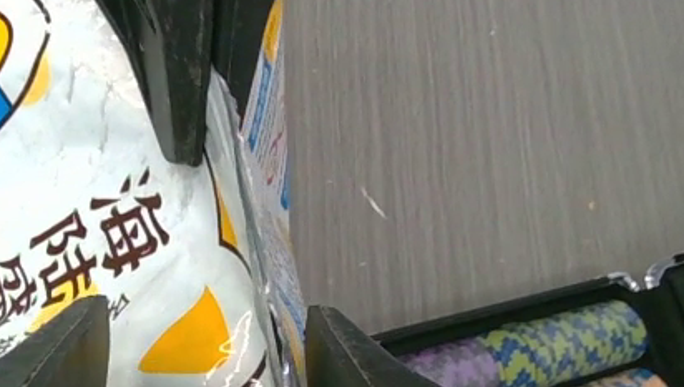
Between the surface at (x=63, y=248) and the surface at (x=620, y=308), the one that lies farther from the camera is the surface at (x=620, y=308).
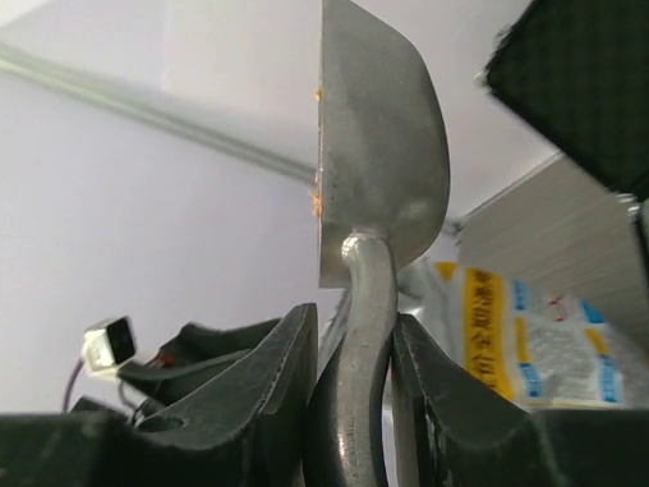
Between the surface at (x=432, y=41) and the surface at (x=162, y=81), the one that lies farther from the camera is the surface at (x=162, y=81).
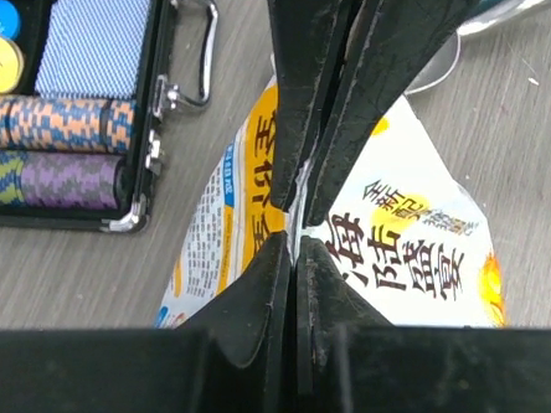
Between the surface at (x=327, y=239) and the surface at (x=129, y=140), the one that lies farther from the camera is the surface at (x=129, y=140).
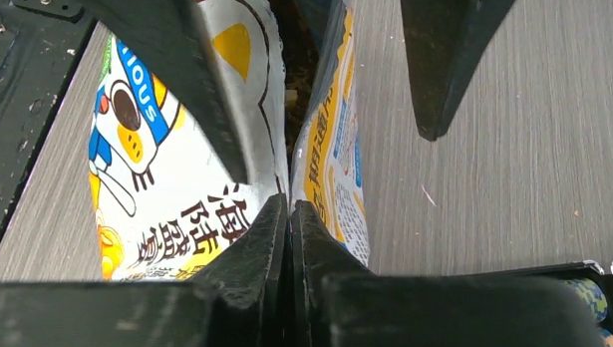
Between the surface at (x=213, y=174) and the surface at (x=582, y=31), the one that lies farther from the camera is the surface at (x=582, y=31).
